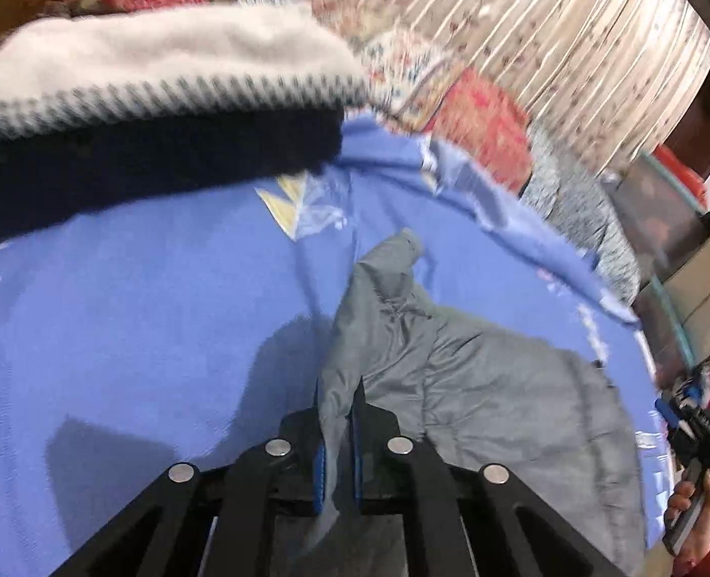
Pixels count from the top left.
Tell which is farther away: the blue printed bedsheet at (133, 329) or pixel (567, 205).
Pixel (567, 205), I'd say.

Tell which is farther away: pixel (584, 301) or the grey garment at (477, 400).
Pixel (584, 301), I'd say.

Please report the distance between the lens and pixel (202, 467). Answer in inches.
It's about 5.1 inches away.

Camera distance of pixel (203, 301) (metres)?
Estimated at 0.197 metres.

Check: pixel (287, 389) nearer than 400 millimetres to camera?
yes

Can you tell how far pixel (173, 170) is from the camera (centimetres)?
That's 24.2 centimetres.

